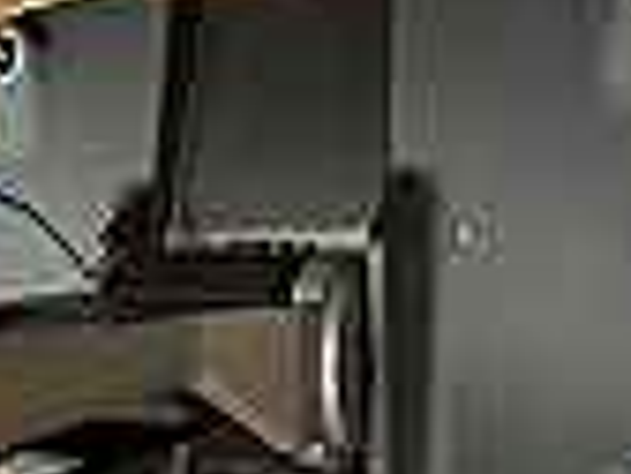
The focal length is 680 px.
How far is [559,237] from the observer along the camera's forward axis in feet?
1.28

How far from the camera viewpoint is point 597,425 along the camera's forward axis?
0.38 m

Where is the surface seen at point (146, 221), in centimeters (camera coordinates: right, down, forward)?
(-12.8, -1.2, 51.2)

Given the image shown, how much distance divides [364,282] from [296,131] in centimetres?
15.7

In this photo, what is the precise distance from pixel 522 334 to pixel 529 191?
8.2cm

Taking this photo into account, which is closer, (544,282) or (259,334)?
(259,334)

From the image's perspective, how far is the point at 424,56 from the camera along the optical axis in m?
0.43

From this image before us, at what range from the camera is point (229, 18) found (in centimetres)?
54.7

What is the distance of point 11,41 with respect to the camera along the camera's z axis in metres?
0.58

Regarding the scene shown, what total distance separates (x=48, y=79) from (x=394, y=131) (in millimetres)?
324

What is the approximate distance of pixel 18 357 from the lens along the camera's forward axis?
19.0cm

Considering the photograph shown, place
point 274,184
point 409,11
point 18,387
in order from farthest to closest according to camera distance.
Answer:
point 274,184
point 409,11
point 18,387

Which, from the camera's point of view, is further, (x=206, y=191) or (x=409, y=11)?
(x=206, y=191)

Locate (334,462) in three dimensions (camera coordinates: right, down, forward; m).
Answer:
(0.010, 0.119, 0.366)

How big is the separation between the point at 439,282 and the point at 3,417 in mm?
272

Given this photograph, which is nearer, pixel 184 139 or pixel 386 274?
pixel 386 274

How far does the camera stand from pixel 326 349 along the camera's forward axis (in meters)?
0.35

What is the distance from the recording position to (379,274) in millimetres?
388

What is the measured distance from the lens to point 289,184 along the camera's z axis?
19.34 inches

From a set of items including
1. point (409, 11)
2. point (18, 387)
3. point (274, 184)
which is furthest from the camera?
point (274, 184)

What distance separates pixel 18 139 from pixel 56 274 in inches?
5.24

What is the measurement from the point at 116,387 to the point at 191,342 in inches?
2.06

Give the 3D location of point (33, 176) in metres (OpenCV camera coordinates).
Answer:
(-0.240, -0.051, 0.568)
